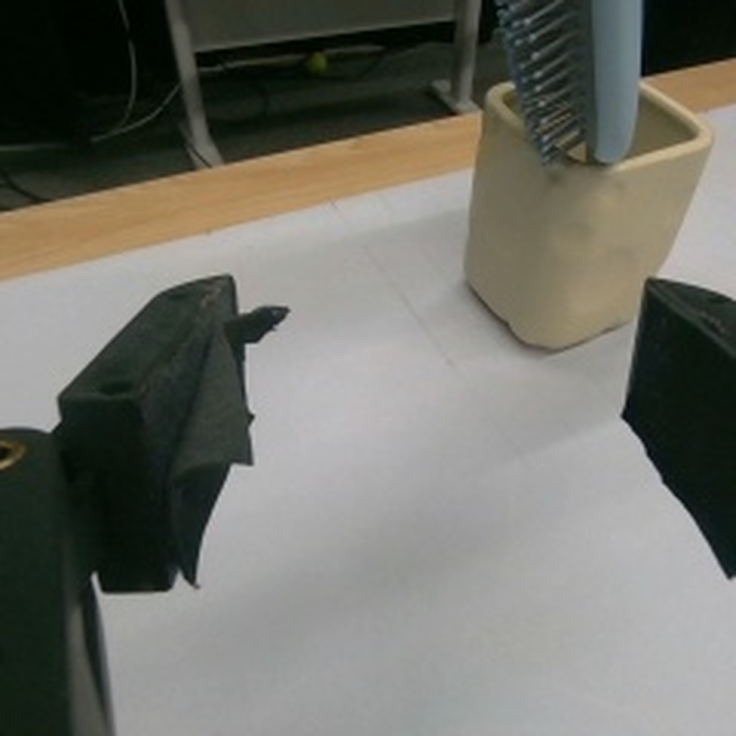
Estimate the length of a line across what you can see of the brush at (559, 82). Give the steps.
Real size ≈ 4.0 cm
Opposite edges: (513, 82), (636, 82)
Size in pixels = 636 − 513 = 123 px
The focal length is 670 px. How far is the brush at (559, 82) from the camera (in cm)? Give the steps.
Distance from the camera = focal length × real size ÷ size in pixels = 670 × 4.0 ÷ 123 = 21.8 cm
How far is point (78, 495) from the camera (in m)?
0.075
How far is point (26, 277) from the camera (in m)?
0.361
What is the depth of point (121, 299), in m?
0.353
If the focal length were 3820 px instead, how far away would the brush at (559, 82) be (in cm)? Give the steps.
Distance from the camera = focal length × real size ÷ size in pixels = 3820 × 4.0 ÷ 123 = 124.2 cm
